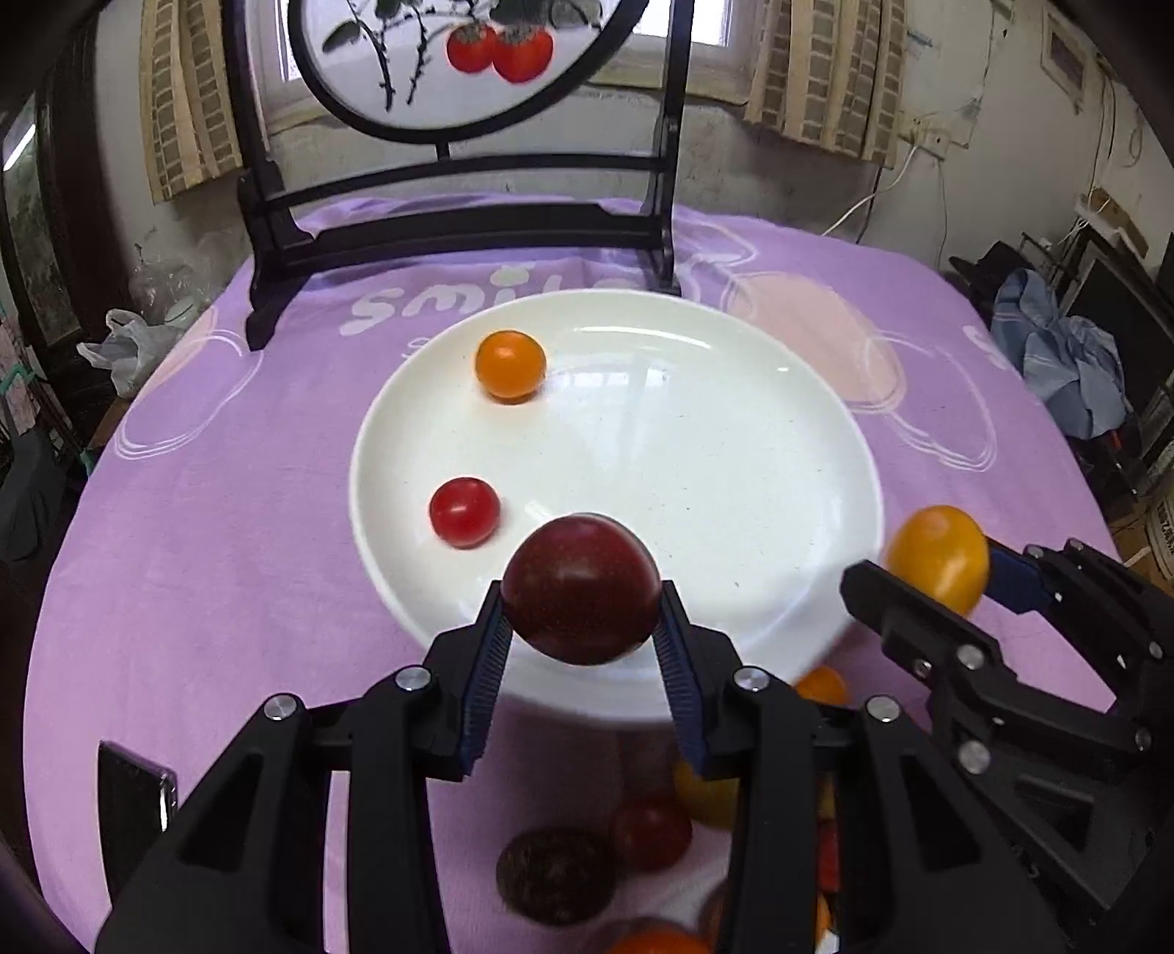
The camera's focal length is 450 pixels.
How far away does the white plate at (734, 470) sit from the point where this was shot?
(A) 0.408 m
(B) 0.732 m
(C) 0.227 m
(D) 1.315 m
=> (C)
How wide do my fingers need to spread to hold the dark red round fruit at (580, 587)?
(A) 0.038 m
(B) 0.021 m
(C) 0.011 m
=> (A)
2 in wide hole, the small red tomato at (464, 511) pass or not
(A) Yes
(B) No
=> (A)
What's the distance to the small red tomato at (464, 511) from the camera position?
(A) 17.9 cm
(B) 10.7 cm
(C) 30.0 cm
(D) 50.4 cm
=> (A)
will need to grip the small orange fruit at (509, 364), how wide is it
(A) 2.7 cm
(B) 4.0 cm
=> (B)
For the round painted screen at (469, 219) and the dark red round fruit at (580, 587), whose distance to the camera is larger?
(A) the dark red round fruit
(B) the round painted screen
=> (B)
